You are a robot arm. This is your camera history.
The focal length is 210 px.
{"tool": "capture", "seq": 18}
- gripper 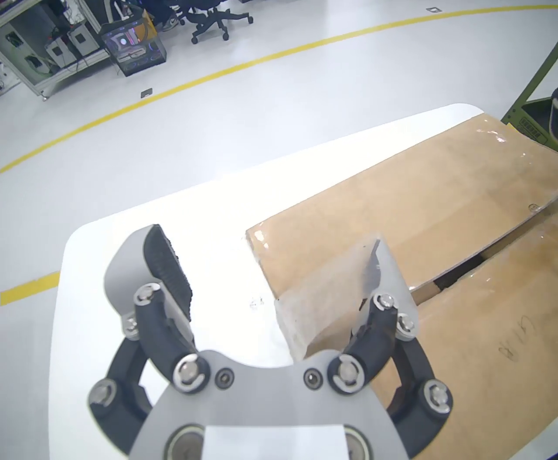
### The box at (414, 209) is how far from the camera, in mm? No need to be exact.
184 millimeters

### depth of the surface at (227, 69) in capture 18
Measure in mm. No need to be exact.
1749 millimeters

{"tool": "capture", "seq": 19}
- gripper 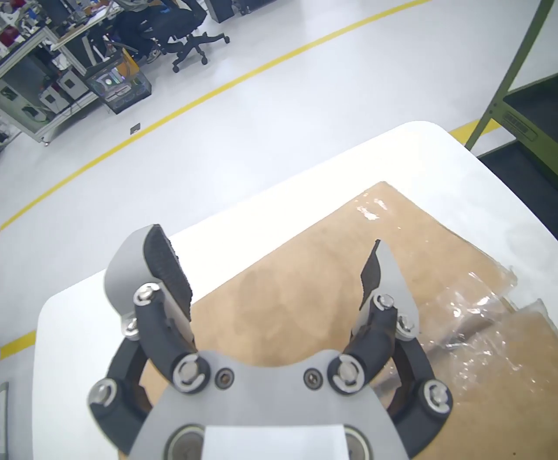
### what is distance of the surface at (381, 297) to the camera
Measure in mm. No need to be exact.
86 millimeters

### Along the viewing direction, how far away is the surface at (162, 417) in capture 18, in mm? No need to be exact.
51 millimeters

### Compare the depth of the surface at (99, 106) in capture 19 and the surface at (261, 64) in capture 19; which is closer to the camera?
The surface at (261, 64) in capture 19

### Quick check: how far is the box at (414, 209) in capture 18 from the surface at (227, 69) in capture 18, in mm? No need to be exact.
2153 millimeters

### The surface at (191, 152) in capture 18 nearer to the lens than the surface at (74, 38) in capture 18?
Yes

